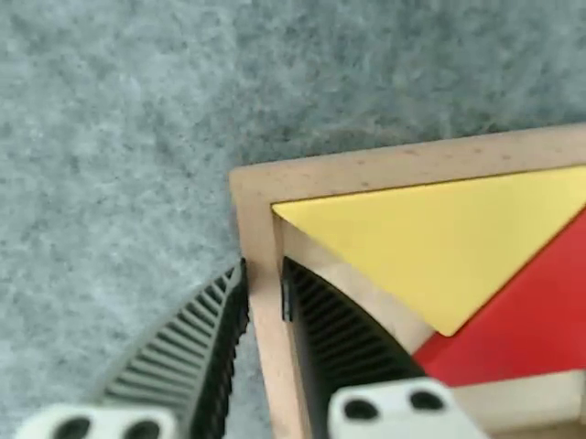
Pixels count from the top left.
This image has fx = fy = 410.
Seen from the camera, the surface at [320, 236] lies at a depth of 5 in.
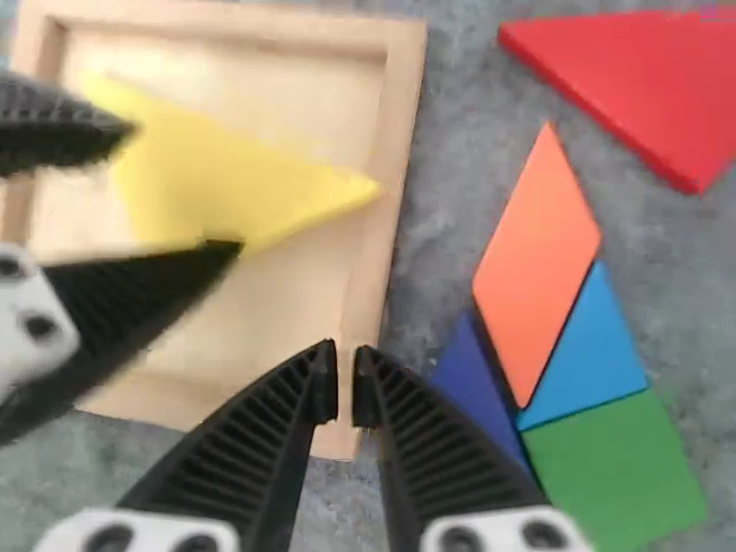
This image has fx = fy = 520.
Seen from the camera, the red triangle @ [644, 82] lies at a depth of 5 in.
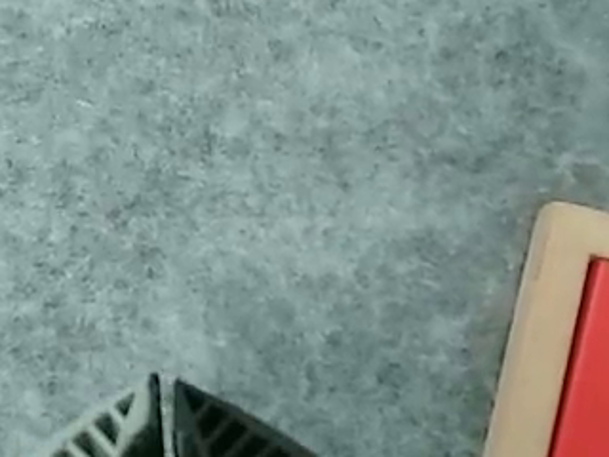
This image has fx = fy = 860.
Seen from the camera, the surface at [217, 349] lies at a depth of 7 in.
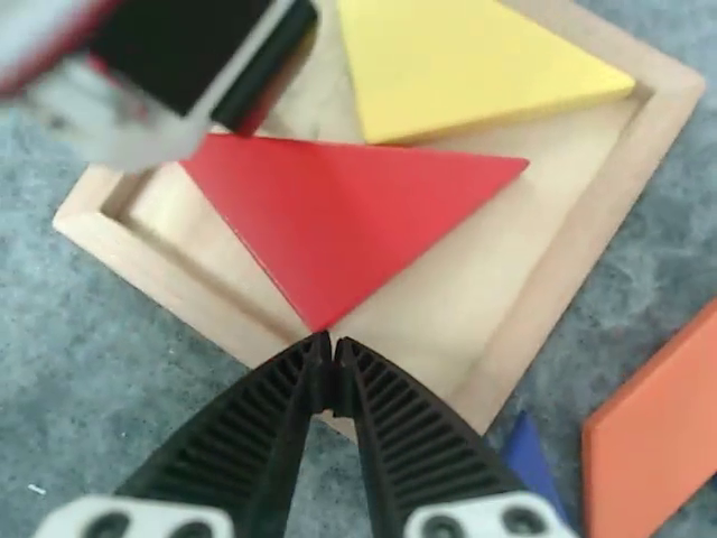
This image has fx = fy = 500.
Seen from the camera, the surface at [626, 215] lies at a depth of 5 in.
